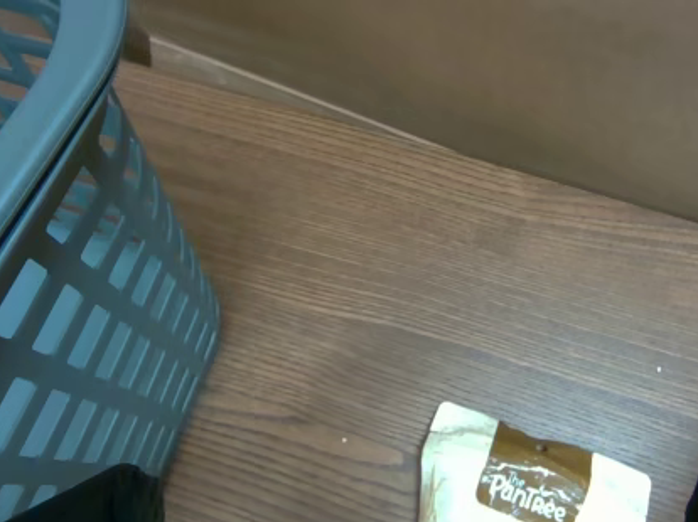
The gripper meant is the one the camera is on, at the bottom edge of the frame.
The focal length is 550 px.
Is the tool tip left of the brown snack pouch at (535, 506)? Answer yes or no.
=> Yes.
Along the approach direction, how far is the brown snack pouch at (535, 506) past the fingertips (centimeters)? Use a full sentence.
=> Only counting the approach direction, the brown snack pouch at (535, 506) is forward of the fingertip plane by 19.2 cm.
